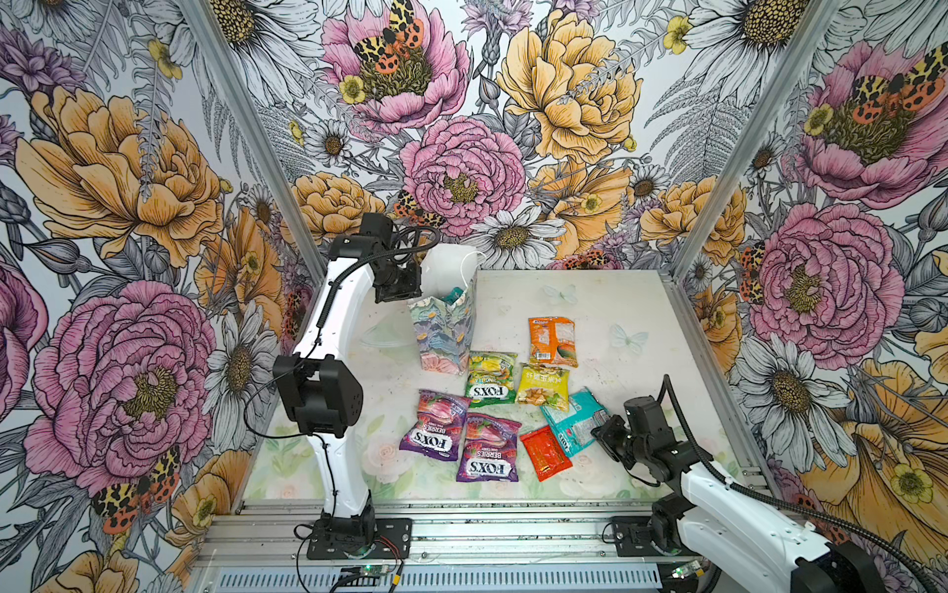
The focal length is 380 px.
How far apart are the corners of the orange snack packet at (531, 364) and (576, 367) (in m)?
0.122
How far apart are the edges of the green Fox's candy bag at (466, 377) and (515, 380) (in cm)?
12.6
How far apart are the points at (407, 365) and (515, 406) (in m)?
0.310
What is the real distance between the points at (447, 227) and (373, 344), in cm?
40.9
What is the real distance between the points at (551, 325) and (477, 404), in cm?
31.9
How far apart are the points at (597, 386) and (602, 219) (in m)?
0.491
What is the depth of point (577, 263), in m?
1.265
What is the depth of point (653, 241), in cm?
119.5
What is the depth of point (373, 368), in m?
1.015
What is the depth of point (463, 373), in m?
0.996
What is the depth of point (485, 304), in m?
1.165
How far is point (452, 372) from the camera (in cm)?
99.0
